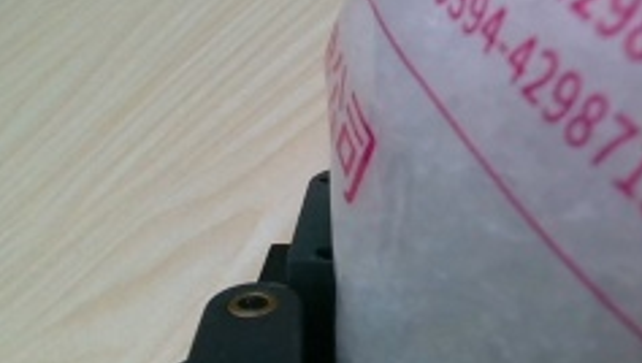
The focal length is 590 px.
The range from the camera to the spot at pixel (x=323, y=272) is 8.6cm.
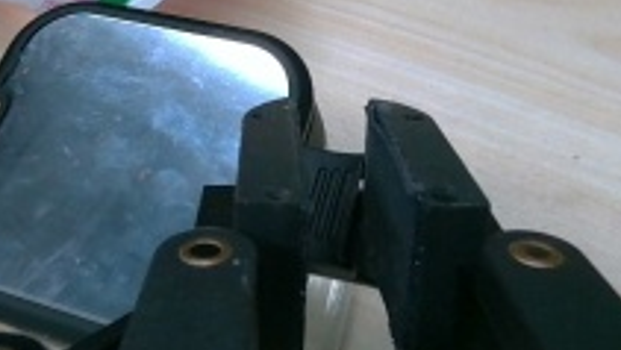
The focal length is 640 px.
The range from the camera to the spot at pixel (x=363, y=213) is 10.3cm.
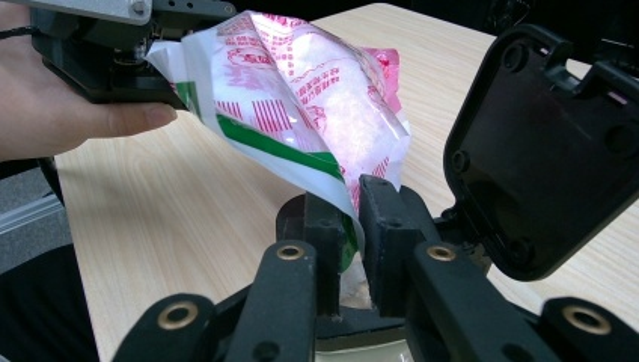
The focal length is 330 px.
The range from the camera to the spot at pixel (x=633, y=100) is 7.9cm.
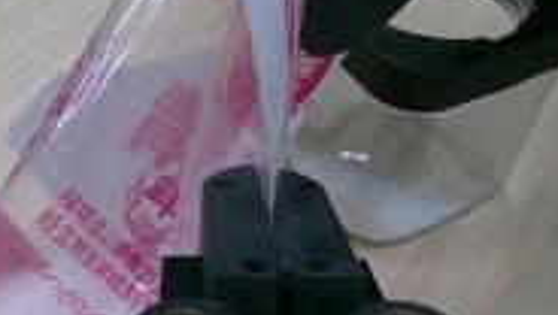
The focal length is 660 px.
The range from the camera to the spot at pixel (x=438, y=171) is 24.2cm.
